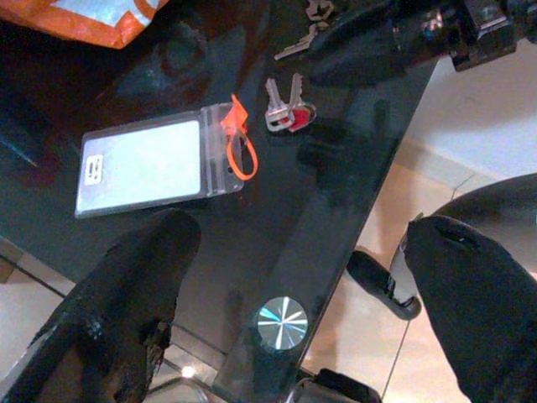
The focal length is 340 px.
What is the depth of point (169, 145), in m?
0.226
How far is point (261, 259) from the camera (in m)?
0.224
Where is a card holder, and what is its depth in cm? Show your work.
Position in the image: (150, 164)
Edge pixels: (79, 174), (226, 148)
Apparent span = √((226 − 79)² + (174 − 148)²) = 149 px
Real span ≈ 10.3 cm
Distance = focal length × real span ÷ apparent span = 340 × 10.3 ÷ 149 = 23.5 cm
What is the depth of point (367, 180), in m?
0.243
